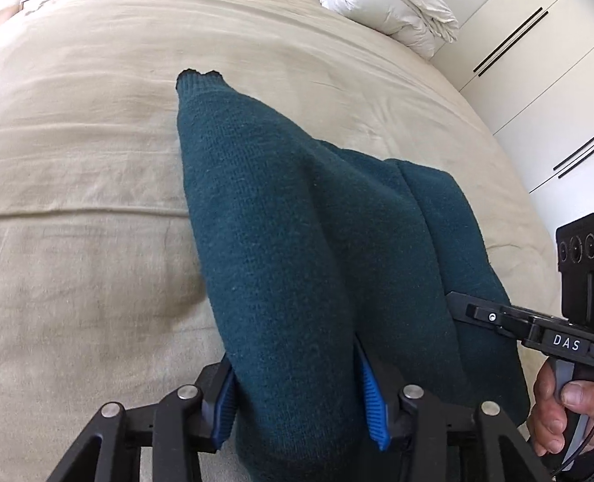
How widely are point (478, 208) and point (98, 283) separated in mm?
484

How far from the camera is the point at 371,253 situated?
0.143 metres

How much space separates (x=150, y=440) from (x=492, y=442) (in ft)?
0.331

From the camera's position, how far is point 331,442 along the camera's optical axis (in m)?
0.077

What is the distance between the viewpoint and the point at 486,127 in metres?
0.907

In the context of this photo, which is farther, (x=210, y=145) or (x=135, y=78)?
(x=135, y=78)

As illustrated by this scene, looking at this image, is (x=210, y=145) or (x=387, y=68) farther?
(x=387, y=68)

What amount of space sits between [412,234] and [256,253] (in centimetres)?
11.3

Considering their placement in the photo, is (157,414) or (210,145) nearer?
(157,414)

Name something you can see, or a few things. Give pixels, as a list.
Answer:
- beige bed cover (53, 184)

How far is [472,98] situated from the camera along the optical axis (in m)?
1.516

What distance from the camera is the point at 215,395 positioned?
0.074 m

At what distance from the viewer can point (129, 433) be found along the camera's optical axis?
0.182ft

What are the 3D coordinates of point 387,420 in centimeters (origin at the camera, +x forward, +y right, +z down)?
(6.3, 2.7, 5.1)

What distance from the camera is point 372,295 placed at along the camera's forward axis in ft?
0.445

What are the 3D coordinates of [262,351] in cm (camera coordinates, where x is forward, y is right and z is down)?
(8.9, -1.2, 3.8)

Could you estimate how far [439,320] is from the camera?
0.496 ft

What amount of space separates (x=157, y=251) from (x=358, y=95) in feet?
1.174
